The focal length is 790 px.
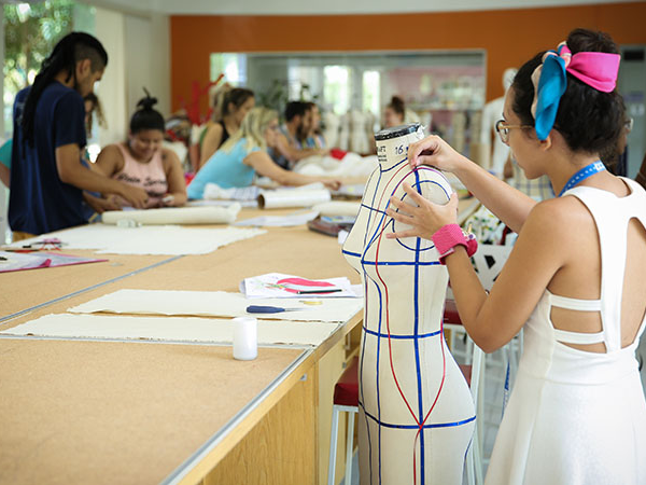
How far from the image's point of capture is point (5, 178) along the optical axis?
452 cm

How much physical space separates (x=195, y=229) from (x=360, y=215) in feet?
7.18

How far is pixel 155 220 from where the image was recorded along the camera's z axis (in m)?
3.98

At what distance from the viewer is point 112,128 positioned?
10.8 metres

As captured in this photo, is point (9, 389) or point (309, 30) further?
point (309, 30)

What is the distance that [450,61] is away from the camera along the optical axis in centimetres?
1108

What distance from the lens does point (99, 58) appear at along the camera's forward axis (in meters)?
3.83

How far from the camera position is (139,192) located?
13.9 feet

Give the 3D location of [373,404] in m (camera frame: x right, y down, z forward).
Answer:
(0.11, 0.37, 1.80)

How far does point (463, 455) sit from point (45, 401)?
0.91 m

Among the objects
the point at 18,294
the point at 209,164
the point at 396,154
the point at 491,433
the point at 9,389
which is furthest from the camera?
the point at 209,164

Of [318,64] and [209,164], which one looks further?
[318,64]

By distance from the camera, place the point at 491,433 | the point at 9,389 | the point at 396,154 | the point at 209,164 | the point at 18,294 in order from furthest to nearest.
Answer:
the point at 209,164
the point at 491,433
the point at 18,294
the point at 396,154
the point at 9,389

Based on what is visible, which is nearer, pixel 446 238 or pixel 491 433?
pixel 446 238

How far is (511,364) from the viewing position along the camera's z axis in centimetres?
267

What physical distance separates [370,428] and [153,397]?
0.61m

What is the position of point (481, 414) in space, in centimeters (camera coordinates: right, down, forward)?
(57, 62, 287)

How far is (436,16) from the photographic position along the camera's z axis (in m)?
10.9

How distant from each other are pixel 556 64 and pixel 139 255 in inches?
80.3

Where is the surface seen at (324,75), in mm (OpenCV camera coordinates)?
(23, -2407, 11501)

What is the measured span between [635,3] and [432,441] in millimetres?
9994

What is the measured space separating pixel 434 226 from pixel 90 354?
77 cm

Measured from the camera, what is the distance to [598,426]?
143 cm
